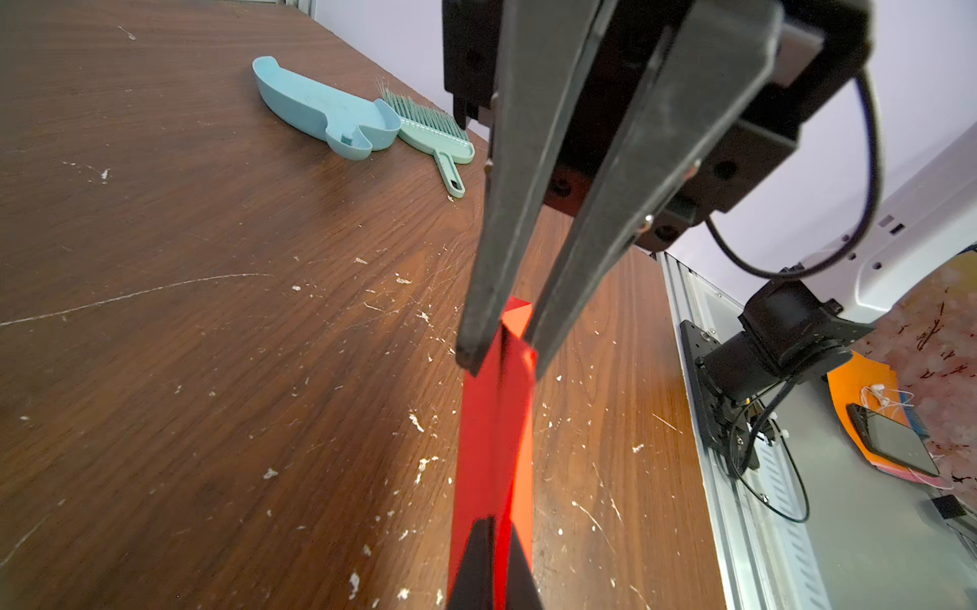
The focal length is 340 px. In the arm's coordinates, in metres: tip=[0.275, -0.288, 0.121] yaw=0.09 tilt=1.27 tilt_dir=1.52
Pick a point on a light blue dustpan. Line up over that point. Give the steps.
Light blue dustpan: at (307, 107)
Spot straight below the gripper: (401, 592)
Offset right in the picture ≈ -0.157 m
Offset up in the picture ≈ 0.329 m
Picture right, in the arm's axes = (cos(yaw), sin(yaw)) = (cos(0.09), sin(0.09)) = (0.996, 0.090)
Picture up, in the arm's axes = (-sin(yaw), cos(yaw)) = (-0.090, 0.996)
Move = offset right · picture right + offset up · picture up = -0.157 · (0.996, 0.090) + 0.329 · (-0.090, 0.996) = (-0.186, 0.314) m
Target = tip + move = (0.275, -0.288) + (-0.186, 0.314) = (0.089, 0.026) m
Length of the move = √((-0.186)² + 0.314²) = 0.365 m
Already lined up (within 0.02 m)? 0.365 ≥ 0.02, so no
